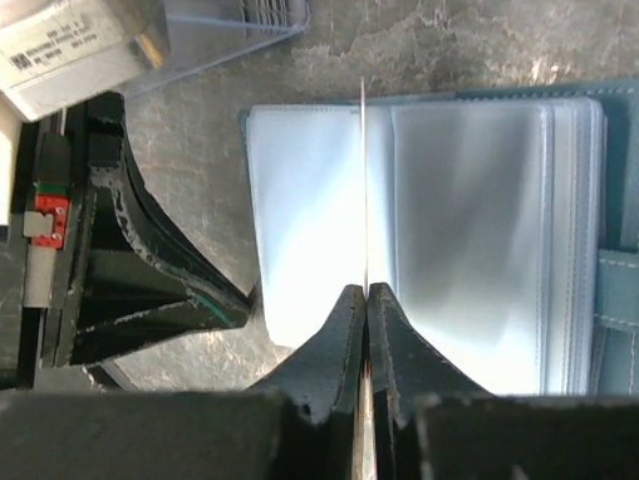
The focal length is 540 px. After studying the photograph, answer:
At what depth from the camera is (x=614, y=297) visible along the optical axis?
0.450ft

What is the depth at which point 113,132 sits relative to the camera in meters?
0.186

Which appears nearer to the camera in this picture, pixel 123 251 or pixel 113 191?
pixel 113 191

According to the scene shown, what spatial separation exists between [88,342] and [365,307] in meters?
0.143

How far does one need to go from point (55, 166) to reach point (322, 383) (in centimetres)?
11.6

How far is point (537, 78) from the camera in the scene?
150mm

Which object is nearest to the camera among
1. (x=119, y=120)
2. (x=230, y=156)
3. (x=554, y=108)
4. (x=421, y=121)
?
(x=554, y=108)

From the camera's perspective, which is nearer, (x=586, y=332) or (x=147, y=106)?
(x=586, y=332)

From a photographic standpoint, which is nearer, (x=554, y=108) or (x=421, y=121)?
(x=554, y=108)

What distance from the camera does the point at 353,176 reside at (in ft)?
0.562

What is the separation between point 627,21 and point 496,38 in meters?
0.037

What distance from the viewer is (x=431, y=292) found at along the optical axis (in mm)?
163

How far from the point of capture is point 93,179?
164 mm

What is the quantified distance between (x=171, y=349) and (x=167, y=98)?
0.481ft

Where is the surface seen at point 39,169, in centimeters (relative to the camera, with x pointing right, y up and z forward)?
(-7.7, 2.0, 15.8)

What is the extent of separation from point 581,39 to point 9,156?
5.94 inches

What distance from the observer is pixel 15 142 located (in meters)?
0.142

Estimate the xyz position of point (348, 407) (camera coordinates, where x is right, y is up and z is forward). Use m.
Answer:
(0.004, -0.021, 0.069)

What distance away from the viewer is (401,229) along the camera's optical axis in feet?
0.540

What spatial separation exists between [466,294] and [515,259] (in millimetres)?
19

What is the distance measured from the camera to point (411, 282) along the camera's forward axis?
0.547ft

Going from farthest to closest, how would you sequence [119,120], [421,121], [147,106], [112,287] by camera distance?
[147,106], [112,287], [119,120], [421,121]

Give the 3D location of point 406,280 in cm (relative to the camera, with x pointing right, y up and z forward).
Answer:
(2.7, -1.3, 16.8)
